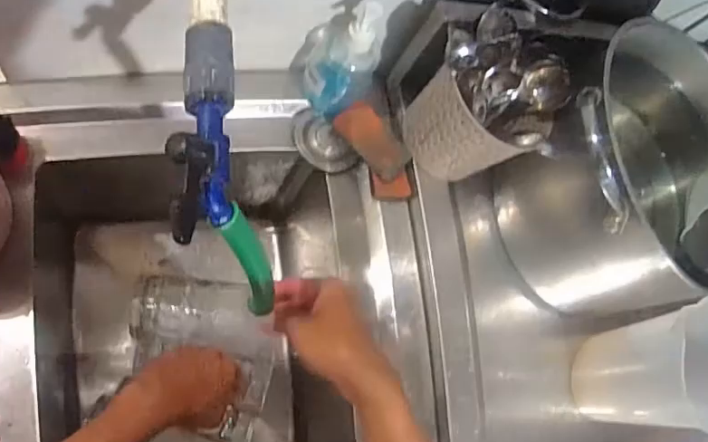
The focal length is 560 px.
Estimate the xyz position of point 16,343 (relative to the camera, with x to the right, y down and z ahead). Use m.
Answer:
(-0.352, 0.135, 0.504)

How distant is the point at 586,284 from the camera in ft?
2.185

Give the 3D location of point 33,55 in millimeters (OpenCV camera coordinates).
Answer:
(-353, -190, 532)

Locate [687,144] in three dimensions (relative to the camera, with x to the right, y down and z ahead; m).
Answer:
(0.496, -0.105, 0.705)

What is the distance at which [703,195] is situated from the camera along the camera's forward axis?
0.611 metres

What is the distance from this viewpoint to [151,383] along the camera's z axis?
467 millimetres

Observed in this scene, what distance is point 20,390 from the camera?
0.492 m

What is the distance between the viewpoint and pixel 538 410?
66.9 cm

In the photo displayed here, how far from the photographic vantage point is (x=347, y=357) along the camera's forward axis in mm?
429

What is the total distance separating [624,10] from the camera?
2.068 ft

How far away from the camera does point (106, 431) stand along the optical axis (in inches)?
15.54

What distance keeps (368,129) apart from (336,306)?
271 mm

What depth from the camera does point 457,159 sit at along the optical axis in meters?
0.615
